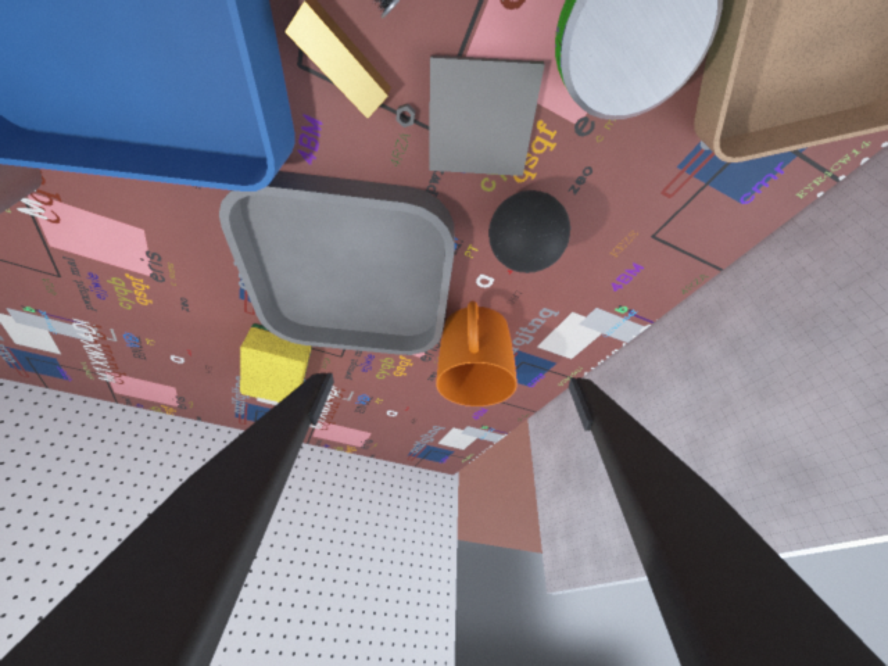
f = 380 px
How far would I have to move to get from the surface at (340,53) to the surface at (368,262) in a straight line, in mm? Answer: 181
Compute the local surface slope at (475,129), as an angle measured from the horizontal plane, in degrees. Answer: 0
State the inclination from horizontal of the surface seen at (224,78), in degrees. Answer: 0
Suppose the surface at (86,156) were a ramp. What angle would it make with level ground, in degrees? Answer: 90
